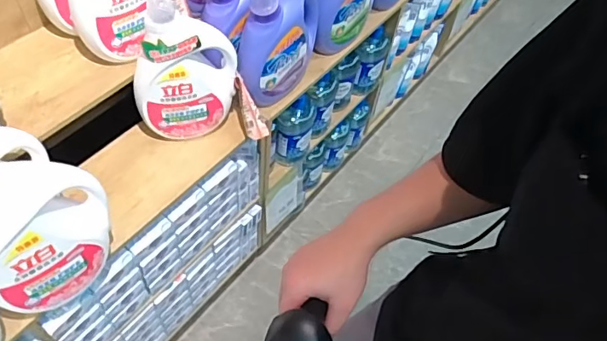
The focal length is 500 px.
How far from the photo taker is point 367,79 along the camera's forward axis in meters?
1.670

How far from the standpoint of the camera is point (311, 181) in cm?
178.8

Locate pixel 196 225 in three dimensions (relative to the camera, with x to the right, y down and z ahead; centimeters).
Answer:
(-25.0, 12.9, 116.9)

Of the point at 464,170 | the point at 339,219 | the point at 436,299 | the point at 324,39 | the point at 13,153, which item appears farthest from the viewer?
the point at 339,219

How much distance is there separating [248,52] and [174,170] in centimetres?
29.9

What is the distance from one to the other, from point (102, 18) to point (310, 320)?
2.346 ft

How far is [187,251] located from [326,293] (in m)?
0.753

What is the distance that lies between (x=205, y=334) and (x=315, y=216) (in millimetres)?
609

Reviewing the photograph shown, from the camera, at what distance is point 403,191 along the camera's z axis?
549 mm

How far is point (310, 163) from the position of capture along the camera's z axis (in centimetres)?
169.8

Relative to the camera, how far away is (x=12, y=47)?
3.377 feet

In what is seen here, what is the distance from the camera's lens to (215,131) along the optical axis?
1123 millimetres

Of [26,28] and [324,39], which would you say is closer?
[26,28]

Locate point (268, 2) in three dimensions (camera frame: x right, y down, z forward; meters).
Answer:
(-0.067, -0.327, 0.969)

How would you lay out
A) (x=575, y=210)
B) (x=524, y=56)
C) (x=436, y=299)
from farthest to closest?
(x=436, y=299) → (x=524, y=56) → (x=575, y=210)

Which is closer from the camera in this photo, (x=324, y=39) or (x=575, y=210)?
(x=575, y=210)

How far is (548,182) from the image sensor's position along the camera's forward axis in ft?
1.033

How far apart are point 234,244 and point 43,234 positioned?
0.800m

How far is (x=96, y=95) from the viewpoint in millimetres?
994

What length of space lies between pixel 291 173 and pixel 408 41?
772mm

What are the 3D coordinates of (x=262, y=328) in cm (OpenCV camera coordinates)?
(-14.1, 53.8, 170.7)

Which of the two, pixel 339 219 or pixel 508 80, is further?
pixel 339 219

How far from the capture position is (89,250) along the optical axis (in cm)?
81.2
